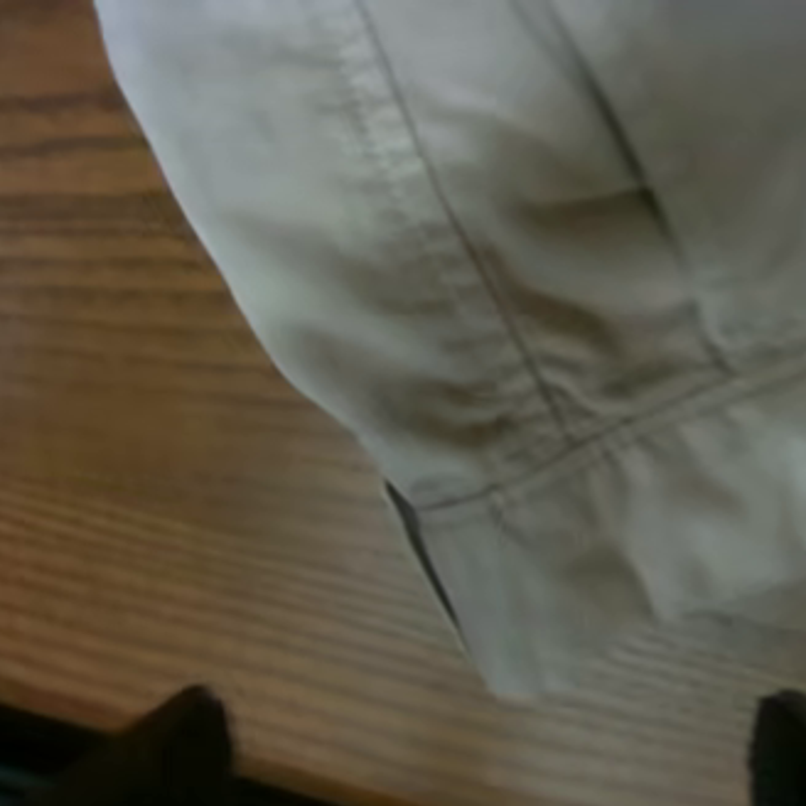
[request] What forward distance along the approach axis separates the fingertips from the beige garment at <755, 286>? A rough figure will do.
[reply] approx. 2 inches
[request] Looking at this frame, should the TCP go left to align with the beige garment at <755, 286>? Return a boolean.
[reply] false
